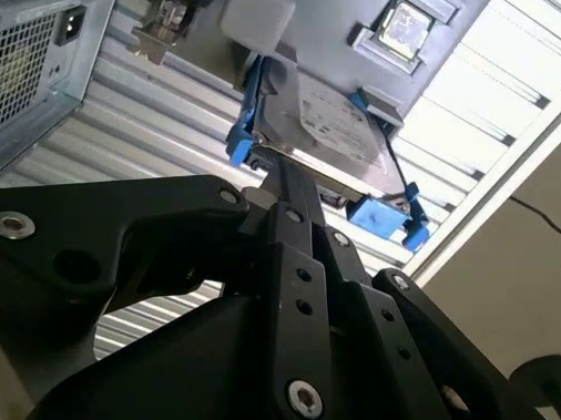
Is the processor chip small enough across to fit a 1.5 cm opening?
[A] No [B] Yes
A
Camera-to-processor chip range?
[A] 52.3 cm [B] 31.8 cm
B
